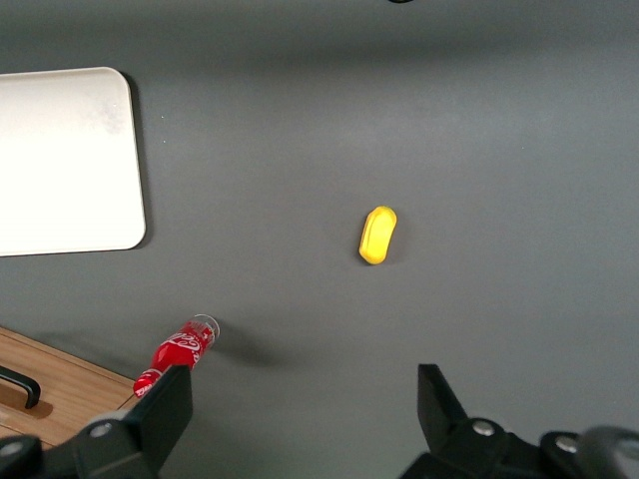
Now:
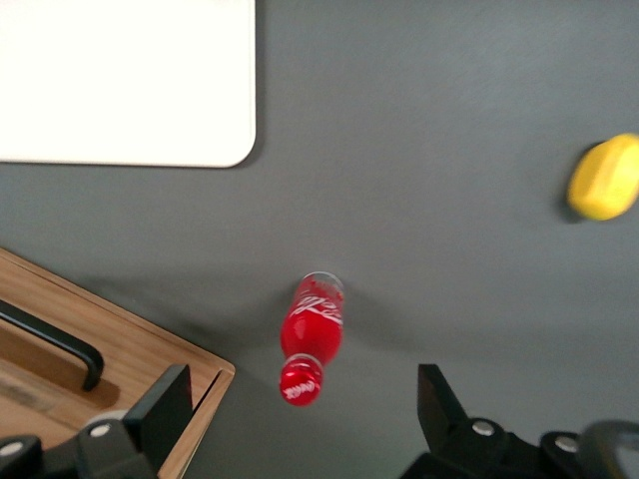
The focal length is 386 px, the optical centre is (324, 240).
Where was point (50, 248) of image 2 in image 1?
[12, 315]
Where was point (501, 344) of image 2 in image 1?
[336, 355]
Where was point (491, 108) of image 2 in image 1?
[300, 194]
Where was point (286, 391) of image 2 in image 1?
[139, 392]
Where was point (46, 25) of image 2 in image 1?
[2, 168]
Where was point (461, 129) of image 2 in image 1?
[282, 209]
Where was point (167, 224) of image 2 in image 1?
[92, 290]
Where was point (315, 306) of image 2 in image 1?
[174, 339]
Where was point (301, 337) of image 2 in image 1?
[160, 360]
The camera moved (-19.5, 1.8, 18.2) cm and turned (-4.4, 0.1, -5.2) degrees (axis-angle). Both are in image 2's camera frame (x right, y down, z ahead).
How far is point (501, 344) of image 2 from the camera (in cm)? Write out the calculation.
In image 1: (336, 355)
Lens distortion: small
Corrected for the turn = (336, 355) rotated by (4.4, -0.1, 5.2) degrees = (326, 324)
Disparity in x = 326 - 501 = -175 px
Pixels from centre = 326 - 324 = 2 px
Depth = (focal length * move right - pixels from centre * move ahead) / disparity = (386 * (-19.5) - 2 * 18.2) / (-175) = (-7527 - 36.4) / (-175) = -7563.4 / (-175) = 43.2 cm
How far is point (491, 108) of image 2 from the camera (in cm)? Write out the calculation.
In image 1: (300, 194)
Lens distortion: small
Corrected for the turn = (300, 194) rotated by (4.4, -0.1, 5.2) degrees = (305, 162)
Disparity in x = 305 - 491 = -186 px
Pixels from centre = 305 - 324 = -19 px
Depth = (focal length * move right - pixels from centre * move ahead) / disparity = (386 * (-19.5) - (-19) * 18.2) / (-186) = (-7527 - (-345.8)) / (-186) = -7181.2 / (-186) = 38.6 cm
